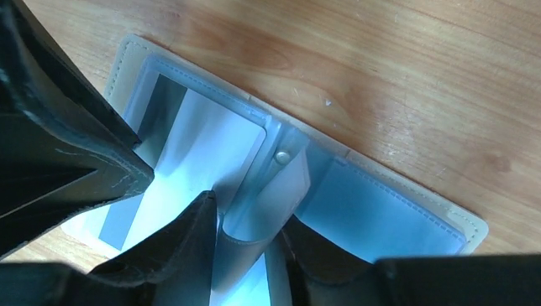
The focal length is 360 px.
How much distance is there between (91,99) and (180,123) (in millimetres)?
45

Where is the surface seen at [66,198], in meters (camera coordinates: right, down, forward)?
(-0.064, 0.014, 0.108)

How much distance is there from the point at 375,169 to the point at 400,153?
0.42 inches

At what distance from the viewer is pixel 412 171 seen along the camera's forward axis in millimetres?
140

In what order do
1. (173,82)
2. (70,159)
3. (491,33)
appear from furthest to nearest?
(173,82) > (491,33) > (70,159)

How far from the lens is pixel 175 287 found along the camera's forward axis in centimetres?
6.3

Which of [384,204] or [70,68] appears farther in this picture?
[384,204]

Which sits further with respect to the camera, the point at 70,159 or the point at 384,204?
the point at 384,204

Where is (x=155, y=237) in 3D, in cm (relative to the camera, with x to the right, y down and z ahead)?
(-3.1, 2.3, 9.4)

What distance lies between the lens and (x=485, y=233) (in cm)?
14.0

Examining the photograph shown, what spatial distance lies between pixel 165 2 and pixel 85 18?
1.52 inches

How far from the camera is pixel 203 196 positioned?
137 millimetres

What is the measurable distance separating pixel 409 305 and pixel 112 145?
0.092 metres

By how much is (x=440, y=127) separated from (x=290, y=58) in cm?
6.0

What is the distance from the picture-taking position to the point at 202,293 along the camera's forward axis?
0.099m

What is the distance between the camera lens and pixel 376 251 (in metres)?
0.146

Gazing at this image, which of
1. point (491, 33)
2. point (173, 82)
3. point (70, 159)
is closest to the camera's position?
point (70, 159)

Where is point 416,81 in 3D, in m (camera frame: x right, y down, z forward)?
(0.052, -0.025, 0.133)

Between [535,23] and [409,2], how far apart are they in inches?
1.56

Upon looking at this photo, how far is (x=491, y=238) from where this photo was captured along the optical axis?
0.141 metres

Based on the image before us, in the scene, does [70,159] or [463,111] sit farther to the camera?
[463,111]

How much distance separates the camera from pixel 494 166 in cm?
13.5

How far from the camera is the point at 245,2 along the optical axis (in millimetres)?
137
